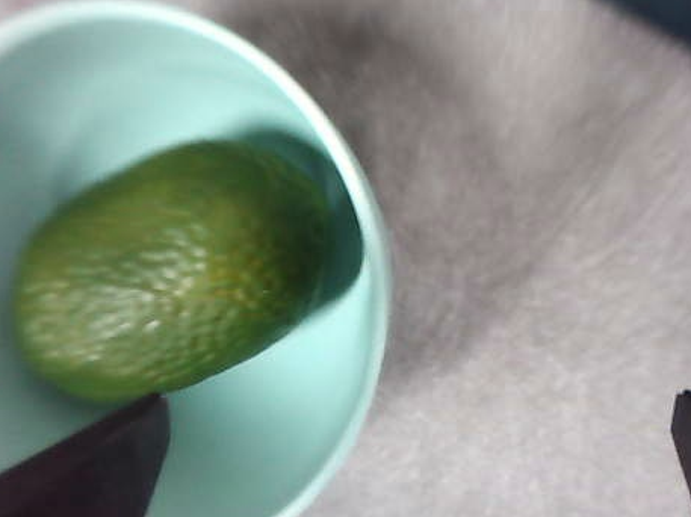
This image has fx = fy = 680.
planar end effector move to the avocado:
Left 2.0 inches; up 0.6 inches.
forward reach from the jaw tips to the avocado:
0.9 inches.
